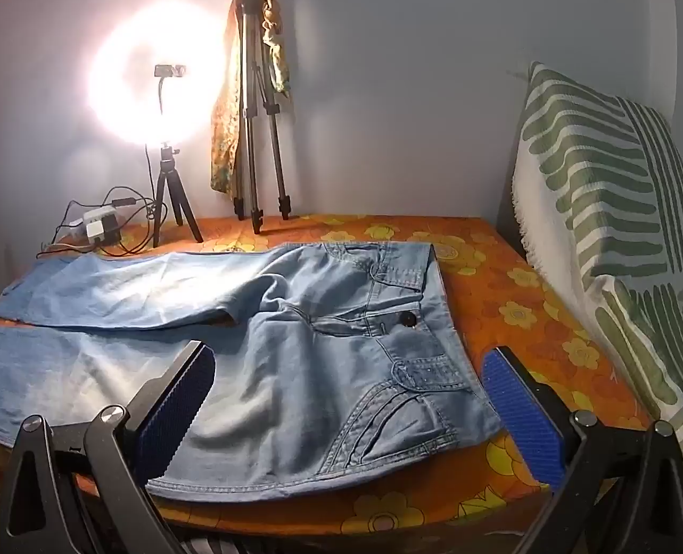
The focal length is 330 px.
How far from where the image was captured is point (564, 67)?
1.802 feet

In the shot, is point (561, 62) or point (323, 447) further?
point (561, 62)

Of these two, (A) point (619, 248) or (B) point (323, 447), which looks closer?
(B) point (323, 447)

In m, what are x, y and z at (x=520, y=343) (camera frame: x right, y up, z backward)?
(0.250, -0.098, -0.410)

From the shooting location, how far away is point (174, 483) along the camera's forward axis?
0.232 m

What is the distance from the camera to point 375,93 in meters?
0.604

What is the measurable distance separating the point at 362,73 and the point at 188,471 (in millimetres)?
708

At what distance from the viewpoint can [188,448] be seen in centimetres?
26.9

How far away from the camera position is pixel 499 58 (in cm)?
55.4

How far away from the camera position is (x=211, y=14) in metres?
0.463

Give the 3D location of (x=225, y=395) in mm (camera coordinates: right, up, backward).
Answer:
(-126, -132, -331)

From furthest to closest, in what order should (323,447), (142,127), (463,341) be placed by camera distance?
(142,127) > (463,341) > (323,447)

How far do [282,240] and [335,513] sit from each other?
0.506 metres

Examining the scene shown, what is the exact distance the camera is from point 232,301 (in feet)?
1.322

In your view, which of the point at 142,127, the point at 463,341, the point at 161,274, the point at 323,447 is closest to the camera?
the point at 323,447

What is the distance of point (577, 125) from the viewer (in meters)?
0.483

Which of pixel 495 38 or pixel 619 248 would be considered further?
pixel 495 38

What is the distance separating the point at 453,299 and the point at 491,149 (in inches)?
16.63

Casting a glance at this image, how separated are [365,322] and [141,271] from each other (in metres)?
0.412

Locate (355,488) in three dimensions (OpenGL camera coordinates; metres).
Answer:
(0.012, -0.191, -0.254)

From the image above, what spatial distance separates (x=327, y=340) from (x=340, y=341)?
0.016 m

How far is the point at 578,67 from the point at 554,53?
0.091 meters

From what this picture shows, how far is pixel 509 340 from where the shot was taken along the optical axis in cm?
41.7
